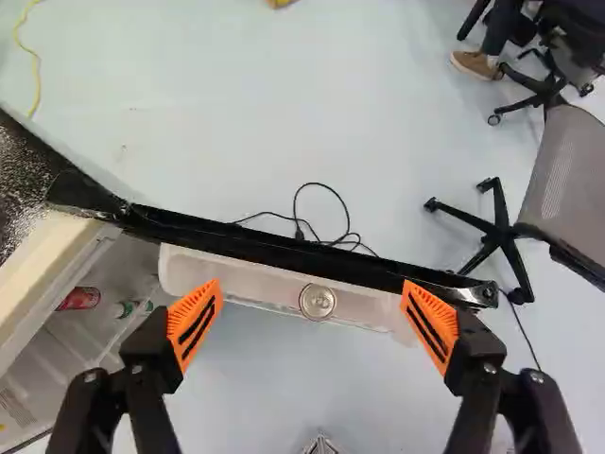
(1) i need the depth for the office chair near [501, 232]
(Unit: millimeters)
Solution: 986 millimeters
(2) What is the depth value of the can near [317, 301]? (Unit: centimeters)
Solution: 32.4 centimeters
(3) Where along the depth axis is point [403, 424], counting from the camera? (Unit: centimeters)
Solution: 92.3 centimeters
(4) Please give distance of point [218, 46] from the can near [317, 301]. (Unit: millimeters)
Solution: 1737 millimeters
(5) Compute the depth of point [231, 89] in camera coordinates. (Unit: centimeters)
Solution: 129.5 centimeters
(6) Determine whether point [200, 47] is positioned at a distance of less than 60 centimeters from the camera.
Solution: no
